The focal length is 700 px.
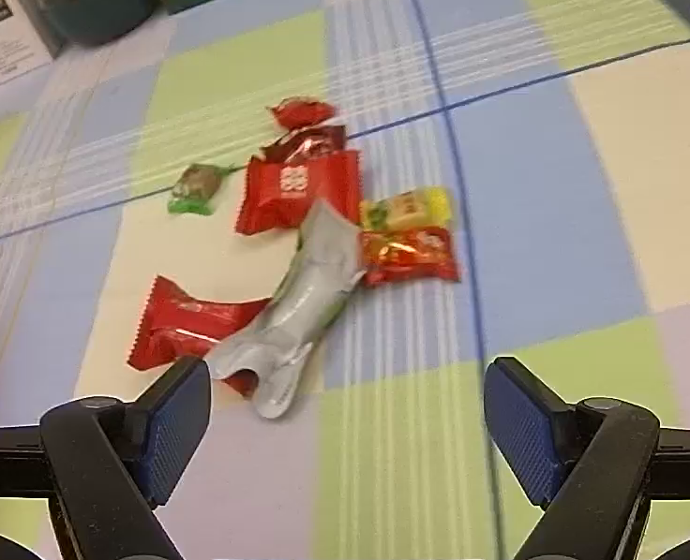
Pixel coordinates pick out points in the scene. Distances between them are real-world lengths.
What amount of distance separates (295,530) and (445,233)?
0.16 meters

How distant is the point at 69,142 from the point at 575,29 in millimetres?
399

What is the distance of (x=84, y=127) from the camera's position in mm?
544

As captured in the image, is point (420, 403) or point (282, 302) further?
point (282, 302)

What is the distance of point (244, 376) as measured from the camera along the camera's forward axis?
32.1 centimetres

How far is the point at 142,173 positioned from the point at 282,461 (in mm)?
258

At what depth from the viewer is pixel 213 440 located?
12.61 inches

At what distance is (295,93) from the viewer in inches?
18.55

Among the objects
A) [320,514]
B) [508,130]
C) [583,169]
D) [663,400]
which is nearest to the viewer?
[663,400]

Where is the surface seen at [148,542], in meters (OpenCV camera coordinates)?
(-0.019, 0.027, 0.065)

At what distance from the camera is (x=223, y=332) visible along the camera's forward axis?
32.7 cm

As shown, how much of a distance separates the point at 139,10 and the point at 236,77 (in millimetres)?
203

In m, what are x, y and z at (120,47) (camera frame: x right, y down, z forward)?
(-0.220, -0.223, 0.632)

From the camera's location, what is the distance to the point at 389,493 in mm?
276

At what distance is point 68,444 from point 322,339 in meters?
0.25

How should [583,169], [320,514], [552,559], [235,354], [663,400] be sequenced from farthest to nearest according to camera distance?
[583,169], [235,354], [320,514], [663,400], [552,559]

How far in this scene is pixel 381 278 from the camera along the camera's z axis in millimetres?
339

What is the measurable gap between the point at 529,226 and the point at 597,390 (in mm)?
98

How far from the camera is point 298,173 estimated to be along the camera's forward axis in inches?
14.78

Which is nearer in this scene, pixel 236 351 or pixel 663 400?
pixel 663 400

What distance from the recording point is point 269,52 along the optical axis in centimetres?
52.0

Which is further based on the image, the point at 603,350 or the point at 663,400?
the point at 603,350

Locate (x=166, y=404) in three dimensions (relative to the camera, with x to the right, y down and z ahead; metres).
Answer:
(-0.028, 0.020, 0.107)
